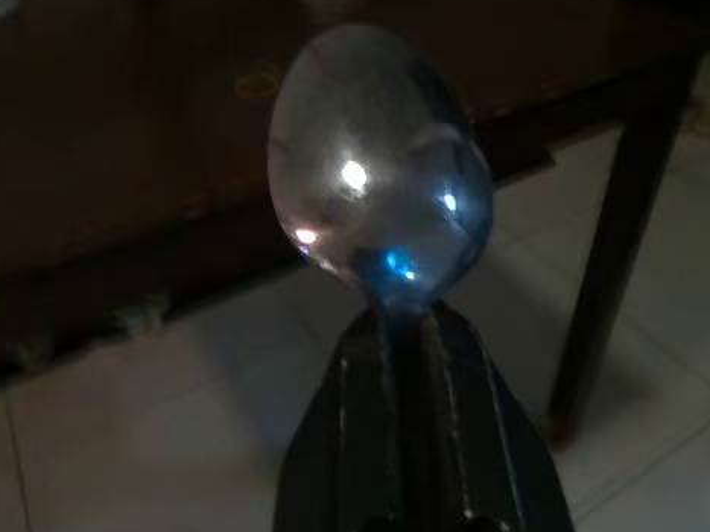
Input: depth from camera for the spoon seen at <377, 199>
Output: About 0.106 metres.
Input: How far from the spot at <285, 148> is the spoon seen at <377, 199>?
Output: About 0.027 metres.
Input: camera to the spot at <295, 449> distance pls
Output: About 0.081 metres.
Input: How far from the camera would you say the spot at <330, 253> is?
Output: About 0.112 metres.
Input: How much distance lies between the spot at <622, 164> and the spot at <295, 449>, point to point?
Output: About 0.658 metres.
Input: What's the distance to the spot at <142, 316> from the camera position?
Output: About 1.246 metres.
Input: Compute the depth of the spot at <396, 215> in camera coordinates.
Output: About 0.105 metres.
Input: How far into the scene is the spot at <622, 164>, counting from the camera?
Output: About 0.656 metres.
